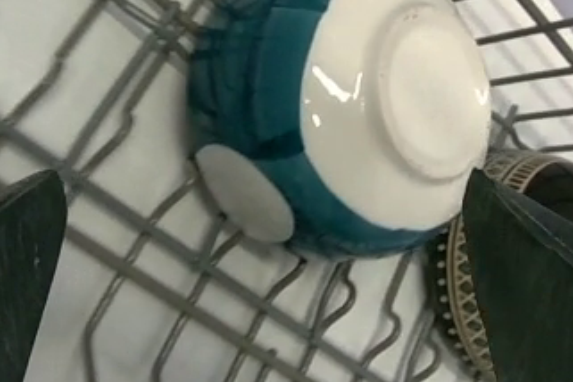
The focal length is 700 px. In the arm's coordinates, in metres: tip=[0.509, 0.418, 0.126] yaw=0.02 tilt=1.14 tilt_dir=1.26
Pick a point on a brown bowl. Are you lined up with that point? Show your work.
Brown bowl: at (572, 193)
Where the gripper would land if lowered straight down: (101, 199)
Gap right in the picture ≈ 0.190 m
Gap up in the picture ≈ 0.003 m
Picture right, in the arm's axes = (cos(yaw), sin(yaw)) = (cos(0.02), sin(0.02)) = (1.000, 0.020)
Picture up, in the arm's axes = (-sin(yaw), cos(yaw)) = (-0.020, 1.000)
Move = gap right · picture right + gap up · picture up = 0.190 · (1.000, 0.020) + 0.003 · (-0.020, 1.000) = (0.190, 0.007) m
Goal = tip + move = (0.509, 0.418) + (0.190, 0.007) = (0.699, 0.425) m
Distance to move = √(0.190² + 0.007²) = 0.190 m
Lined up (within 0.02 m)? 0.190 ≥ 0.02, so no
